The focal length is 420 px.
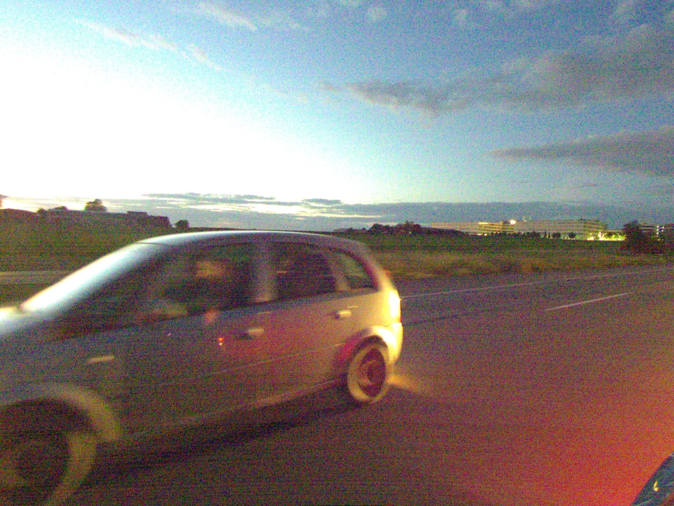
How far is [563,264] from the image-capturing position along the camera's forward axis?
2963 centimetres

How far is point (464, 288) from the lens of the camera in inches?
583

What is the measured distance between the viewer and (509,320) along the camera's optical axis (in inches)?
337

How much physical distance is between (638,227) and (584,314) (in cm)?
5750

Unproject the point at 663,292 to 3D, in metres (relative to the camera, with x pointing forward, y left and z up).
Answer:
(13.97, -11.10, -1.28)

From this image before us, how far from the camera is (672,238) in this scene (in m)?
57.3

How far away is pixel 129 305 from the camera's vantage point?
3.11 metres

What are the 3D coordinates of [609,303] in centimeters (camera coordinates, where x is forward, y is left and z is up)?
(1105, -729, -131)

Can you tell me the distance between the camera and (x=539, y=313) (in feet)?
30.9

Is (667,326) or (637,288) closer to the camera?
(667,326)

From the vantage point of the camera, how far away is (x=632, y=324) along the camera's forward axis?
323 inches

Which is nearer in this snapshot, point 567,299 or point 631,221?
point 567,299

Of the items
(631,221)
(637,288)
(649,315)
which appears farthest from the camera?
(631,221)

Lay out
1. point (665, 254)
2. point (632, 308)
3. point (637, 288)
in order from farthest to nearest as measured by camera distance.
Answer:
point (665, 254) → point (637, 288) → point (632, 308)

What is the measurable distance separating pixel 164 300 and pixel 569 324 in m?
7.71

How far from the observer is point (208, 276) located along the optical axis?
3121mm

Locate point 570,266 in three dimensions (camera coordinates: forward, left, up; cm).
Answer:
(2947, -1662, -90)

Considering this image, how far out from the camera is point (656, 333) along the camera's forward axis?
289 inches

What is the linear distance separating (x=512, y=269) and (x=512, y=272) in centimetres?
152

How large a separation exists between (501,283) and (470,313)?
327 inches

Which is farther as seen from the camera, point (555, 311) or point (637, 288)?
point (637, 288)

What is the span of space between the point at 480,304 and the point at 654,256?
49800 mm

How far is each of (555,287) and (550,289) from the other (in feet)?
2.97
